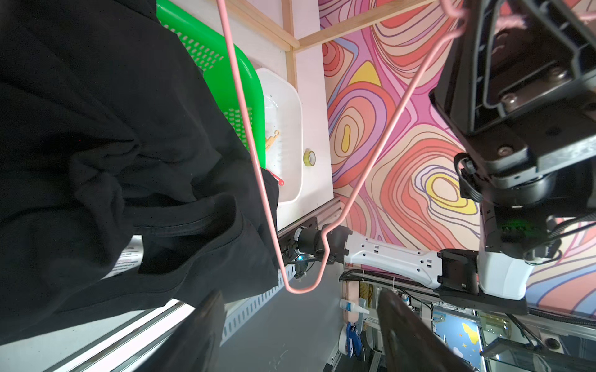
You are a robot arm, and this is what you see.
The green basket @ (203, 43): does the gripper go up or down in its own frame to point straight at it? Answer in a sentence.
In the tool frame, the vertical direction toward the green basket @ (203, 43) is up.
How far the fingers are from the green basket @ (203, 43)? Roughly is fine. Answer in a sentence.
From the end effector fingertips to the green basket @ (203, 43) it is 300 millimeters.
